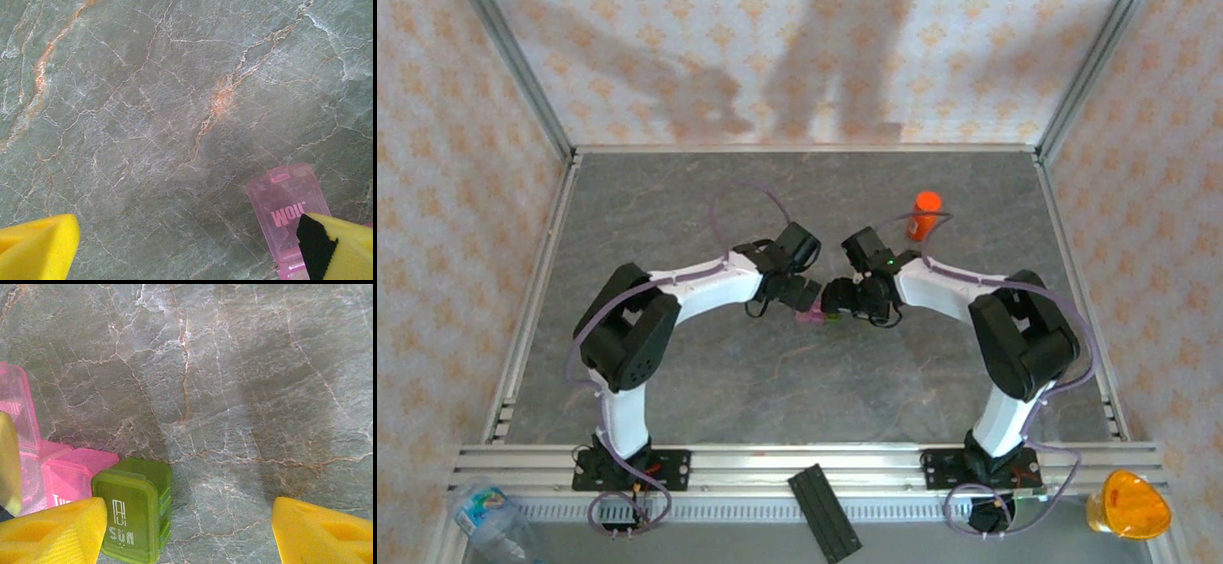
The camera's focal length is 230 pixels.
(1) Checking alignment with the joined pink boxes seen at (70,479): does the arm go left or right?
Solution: left
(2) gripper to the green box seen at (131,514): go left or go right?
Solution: left
